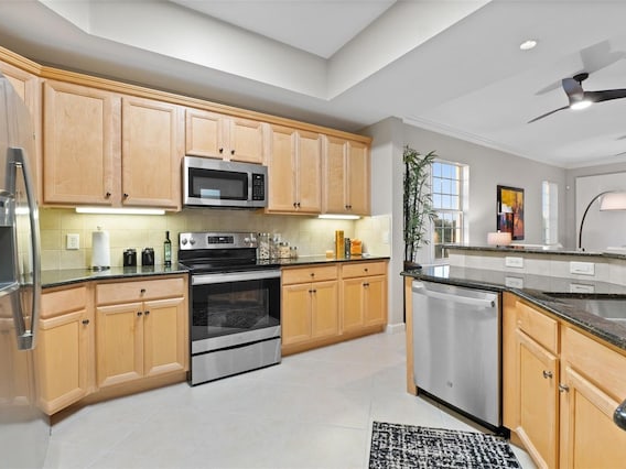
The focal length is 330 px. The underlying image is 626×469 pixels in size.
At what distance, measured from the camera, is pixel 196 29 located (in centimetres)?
261

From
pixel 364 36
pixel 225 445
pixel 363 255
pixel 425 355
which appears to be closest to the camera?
pixel 225 445

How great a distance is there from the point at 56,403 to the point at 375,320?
2.83 metres

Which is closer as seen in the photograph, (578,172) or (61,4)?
(61,4)

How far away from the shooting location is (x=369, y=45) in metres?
2.76

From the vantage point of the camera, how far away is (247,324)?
296 cm

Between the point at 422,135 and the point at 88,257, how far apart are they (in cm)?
422

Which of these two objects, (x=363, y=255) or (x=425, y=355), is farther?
(x=363, y=255)

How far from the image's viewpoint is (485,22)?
2028 millimetres

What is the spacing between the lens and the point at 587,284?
1.86 meters

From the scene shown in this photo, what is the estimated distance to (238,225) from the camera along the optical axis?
3531 mm

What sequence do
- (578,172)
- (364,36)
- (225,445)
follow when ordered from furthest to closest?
(578,172) → (364,36) → (225,445)

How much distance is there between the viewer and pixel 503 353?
6.11 feet

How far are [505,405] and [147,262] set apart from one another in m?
2.89

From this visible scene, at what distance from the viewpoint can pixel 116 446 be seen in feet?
6.36

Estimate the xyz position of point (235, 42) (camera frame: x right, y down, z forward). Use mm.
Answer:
(-639, -1592, 2775)

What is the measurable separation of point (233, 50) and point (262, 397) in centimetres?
277

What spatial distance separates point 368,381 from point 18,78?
327 cm

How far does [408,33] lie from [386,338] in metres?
2.96

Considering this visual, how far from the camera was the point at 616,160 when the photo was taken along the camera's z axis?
22.0ft

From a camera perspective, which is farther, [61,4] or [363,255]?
[363,255]

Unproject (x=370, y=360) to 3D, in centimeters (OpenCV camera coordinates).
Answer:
(55, 120, 312)

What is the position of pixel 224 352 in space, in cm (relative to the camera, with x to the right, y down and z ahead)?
(-74, 99, 281)
